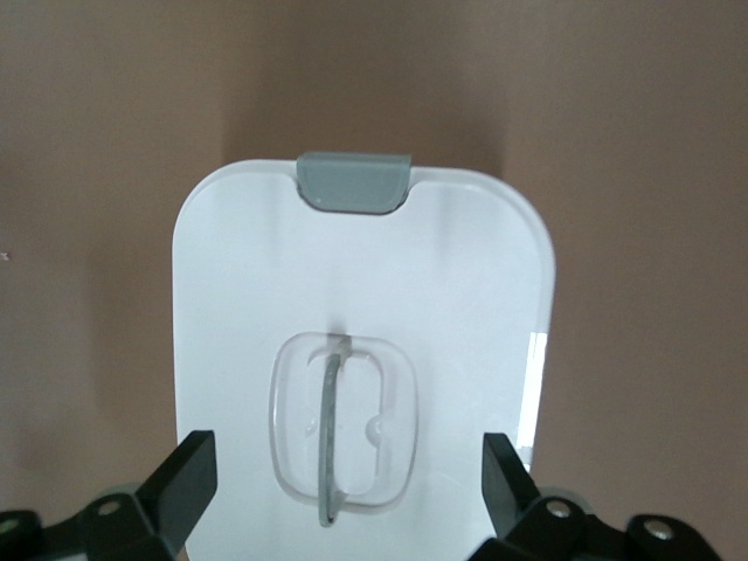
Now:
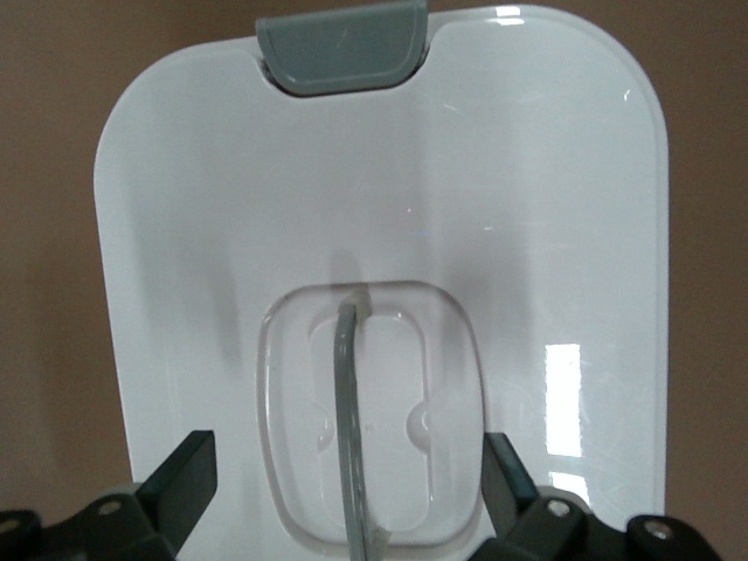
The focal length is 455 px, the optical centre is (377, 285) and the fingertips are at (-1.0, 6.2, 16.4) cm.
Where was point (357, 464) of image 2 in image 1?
[330, 451]
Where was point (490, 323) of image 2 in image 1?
[426, 372]
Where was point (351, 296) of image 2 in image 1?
[338, 345]
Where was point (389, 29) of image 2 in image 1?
[384, 180]
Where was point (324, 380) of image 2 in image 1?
[314, 393]
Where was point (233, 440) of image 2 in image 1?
[250, 425]
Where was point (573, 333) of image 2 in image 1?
[477, 387]
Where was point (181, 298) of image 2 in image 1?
[223, 330]
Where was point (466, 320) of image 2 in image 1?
[412, 368]
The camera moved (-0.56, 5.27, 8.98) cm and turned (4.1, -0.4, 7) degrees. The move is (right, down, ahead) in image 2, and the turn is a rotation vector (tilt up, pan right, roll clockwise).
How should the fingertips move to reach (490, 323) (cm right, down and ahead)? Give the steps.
Match in image 1: (426, 372)
Lens distortion: small
Corrected for the turn = (426, 372) rotated by (-4.1, 0.4, -7) degrees = (442, 399)
Disparity in y = 399 − 323 = 76 px
Pixels from centre = 399 − 285 = 114 px
Depth = (focal length × move down − pixels from centre × move ahead) / disparity = (455 × 5.27 − 114 × 8.98) / 76 = (2397.85 − 1023.72) / 76 = 1374.13 / 76 = 18.1 cm
Right of the camera = (x − centre x) × depth / focal length = (490 − 377) × 18.1 / 455 = 4.5 cm
Down from the camera = (y − centre y) × depth / focal length = (323 − 285) × 18.1 / 455 = 1.5 cm
Offset = (right, down, depth) − fingertips = (4.5, 1.5, 18.1) − (-1.0, 6.2, 16.4) = (5.5, -4.7, 1.7) cm
Between the fingers? no
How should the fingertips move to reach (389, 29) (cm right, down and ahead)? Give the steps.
Match in image 1: (384, 180)
Lens distortion: small
Corrected for the turn = (384, 180) rotated by (-4.1, 0.4, -7) degrees = (376, 213)
Disparity in y = 213 − 29 = 184 px
Pixels from centre = 213 − 285 = -72 px
Depth = (focal length × move down − pixels from centre × move ahead) / disparity = (455 × 5.27 − (-72) × 8.98) / 184 = (2397.85 − (-646.56)) / 184 = 3044.41 / 184 = 16.5 cm
Right of the camera = (x − centre x) × depth / focal length = (389 − 377) × 16.5 / 455 = 0.4 cm
Down from the camera = (y − centre y) × depth / focal length = (29 − 285) × 16.5 / 455 = -9.3 cm
Offset = (right, down, depth) − fingertips = (0.4, -9.3, 16.5) − (-1.0, 6.2, 16.4) = (1.4, -15.5, 0.1) cm
Between the fingers? no
